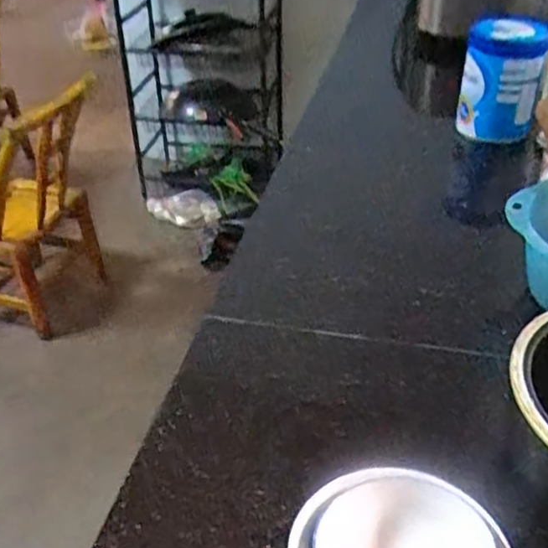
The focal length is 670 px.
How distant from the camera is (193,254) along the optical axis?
7.228ft

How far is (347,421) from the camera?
0.68 metres

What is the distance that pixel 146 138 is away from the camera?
8.093 ft

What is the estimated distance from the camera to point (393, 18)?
78.34 inches

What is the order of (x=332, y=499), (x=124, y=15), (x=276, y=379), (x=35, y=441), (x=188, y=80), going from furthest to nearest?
(x=188, y=80)
(x=124, y=15)
(x=35, y=441)
(x=276, y=379)
(x=332, y=499)

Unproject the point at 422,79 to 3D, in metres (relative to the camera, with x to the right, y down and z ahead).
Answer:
(0.382, -0.501, 1.762)

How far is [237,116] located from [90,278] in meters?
0.79

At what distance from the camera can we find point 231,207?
2152 millimetres

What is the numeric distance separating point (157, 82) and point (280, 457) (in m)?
1.94

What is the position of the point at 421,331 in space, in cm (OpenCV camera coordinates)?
(17.0, 6.6, 77.9)

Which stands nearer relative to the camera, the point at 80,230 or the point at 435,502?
the point at 435,502

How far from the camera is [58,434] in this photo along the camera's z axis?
172.8cm

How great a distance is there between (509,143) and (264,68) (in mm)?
1213

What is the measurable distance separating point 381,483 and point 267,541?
132 millimetres

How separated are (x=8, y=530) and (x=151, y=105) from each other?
1.52 meters

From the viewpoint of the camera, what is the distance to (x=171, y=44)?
219.6 cm

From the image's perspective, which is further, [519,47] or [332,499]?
[519,47]

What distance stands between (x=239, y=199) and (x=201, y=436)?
1508 mm

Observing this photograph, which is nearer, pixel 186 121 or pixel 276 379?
pixel 276 379

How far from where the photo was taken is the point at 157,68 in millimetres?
2277

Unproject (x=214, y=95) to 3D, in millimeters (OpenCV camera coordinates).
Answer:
(-199, -591, 2247)

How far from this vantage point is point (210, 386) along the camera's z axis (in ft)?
2.38

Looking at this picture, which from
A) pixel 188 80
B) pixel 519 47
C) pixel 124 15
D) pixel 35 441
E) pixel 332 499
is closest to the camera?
pixel 332 499
